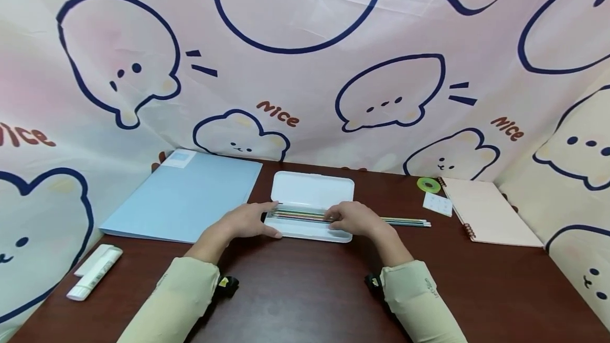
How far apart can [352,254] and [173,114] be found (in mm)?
570

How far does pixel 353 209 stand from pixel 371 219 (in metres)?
0.048

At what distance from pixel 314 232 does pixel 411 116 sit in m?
0.421

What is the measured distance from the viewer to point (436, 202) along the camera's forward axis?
682mm

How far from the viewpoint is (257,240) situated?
1.782 feet

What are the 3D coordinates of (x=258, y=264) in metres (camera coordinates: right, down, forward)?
(-0.089, 0.201, 0.489)

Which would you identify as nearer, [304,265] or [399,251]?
[399,251]

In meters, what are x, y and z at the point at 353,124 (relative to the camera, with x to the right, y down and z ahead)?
(0.130, -0.140, 0.667)

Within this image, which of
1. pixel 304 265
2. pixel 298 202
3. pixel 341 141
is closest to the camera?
pixel 304 265

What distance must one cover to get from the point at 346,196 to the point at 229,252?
0.970 feet

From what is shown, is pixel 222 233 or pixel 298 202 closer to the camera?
pixel 222 233

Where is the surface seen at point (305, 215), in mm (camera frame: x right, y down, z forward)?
(3, 118, 600)

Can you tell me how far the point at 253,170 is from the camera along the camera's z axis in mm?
716

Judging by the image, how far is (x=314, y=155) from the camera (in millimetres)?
732

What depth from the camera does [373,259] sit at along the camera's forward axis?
0.514 meters

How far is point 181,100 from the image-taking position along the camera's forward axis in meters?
0.632

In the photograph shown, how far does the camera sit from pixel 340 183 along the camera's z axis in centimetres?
62.3

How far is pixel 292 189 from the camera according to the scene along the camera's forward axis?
0.621 m

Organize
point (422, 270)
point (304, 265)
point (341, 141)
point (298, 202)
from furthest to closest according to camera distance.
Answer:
point (341, 141) → point (298, 202) → point (304, 265) → point (422, 270)

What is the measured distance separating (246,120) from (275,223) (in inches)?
11.40

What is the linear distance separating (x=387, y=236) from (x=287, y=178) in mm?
288

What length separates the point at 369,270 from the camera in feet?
1.608

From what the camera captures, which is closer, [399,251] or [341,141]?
[399,251]
